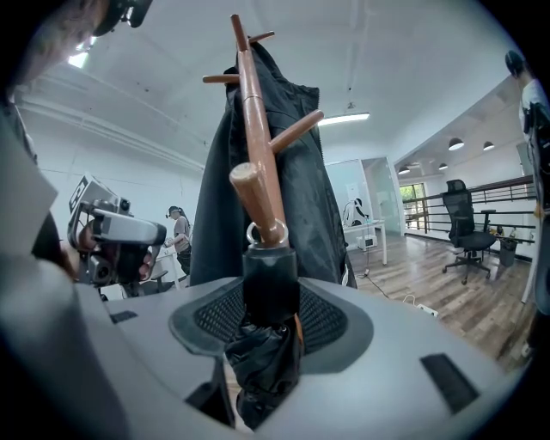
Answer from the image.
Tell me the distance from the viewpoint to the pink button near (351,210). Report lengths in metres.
There isn't a pink button in this view.
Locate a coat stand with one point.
(253,113)
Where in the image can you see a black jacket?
(320,198)
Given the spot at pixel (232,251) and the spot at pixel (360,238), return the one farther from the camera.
the spot at pixel (360,238)
